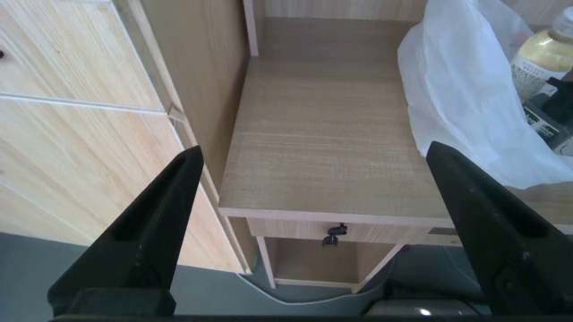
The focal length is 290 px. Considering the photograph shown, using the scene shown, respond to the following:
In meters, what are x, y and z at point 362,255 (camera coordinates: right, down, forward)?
(0.222, 0.255, 0.878)

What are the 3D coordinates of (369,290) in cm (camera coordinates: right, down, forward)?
(28.1, 41.4, 101.5)

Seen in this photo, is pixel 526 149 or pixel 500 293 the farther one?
pixel 526 149

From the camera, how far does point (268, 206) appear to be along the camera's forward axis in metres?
0.398

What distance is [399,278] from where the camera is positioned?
1.034 meters

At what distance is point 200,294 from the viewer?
101.4 centimetres

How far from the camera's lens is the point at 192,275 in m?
1.048

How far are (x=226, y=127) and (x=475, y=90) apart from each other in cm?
38.5

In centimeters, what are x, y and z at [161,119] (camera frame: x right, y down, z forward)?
(-15.0, -6.0, 35.5)

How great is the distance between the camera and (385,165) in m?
0.435

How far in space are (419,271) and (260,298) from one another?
56.2cm

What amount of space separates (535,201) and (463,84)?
0.625 ft

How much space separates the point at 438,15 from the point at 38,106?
1.830 ft

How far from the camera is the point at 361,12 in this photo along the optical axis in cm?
63.9

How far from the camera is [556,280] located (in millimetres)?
69

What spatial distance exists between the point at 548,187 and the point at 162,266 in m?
0.523

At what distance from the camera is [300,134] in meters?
0.466

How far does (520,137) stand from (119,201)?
67.5 cm

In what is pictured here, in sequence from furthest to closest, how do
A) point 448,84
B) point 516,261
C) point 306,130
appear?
point 306,130 → point 448,84 → point 516,261

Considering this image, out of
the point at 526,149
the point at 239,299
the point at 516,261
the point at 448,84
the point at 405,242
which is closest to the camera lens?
the point at 516,261

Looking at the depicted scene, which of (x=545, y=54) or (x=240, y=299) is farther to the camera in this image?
(x=240, y=299)

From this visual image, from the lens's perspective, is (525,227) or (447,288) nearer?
(525,227)

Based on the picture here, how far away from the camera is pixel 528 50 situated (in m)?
0.381
